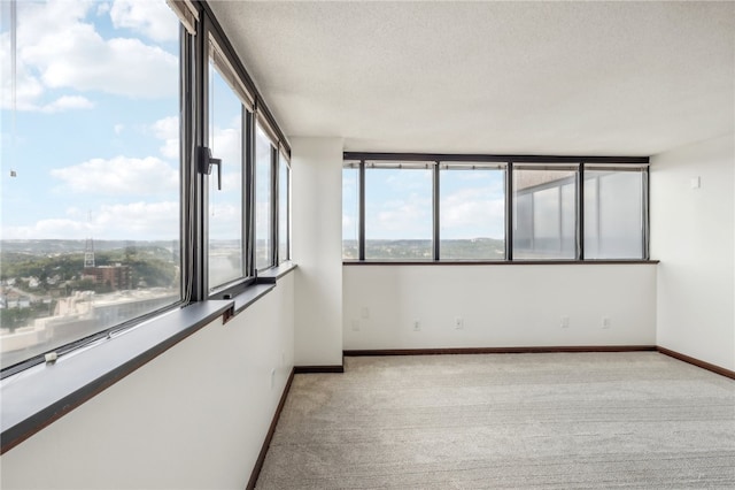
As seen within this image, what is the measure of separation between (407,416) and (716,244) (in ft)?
11.3

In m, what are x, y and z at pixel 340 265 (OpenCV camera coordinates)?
(-0.26, 0.19, 3.80)

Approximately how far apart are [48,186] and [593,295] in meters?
4.95

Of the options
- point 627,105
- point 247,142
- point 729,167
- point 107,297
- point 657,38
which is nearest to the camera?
point 107,297

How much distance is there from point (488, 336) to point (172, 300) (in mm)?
3757

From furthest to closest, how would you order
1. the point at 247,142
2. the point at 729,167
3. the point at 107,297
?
the point at 729,167
the point at 247,142
the point at 107,297

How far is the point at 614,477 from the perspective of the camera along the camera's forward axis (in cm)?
210

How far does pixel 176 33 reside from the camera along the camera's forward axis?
1.38 metres

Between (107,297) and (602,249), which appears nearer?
(107,297)

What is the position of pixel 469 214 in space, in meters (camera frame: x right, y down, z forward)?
(1.19, -0.36, 4.57)

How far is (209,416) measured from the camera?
4.55 ft

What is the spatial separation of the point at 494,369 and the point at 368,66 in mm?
3016

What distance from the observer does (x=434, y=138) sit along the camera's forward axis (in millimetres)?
3793

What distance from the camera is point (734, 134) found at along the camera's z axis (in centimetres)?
357

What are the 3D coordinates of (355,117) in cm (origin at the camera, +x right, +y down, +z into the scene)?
(-10, -102, 314)

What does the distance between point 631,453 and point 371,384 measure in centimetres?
189

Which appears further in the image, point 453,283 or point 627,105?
point 453,283

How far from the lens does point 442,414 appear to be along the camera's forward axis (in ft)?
9.33

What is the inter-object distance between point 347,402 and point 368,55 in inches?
96.1

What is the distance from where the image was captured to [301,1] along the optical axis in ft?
5.26

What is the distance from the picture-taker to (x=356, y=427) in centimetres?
264

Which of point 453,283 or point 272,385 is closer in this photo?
point 272,385

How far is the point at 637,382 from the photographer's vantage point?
3.49m
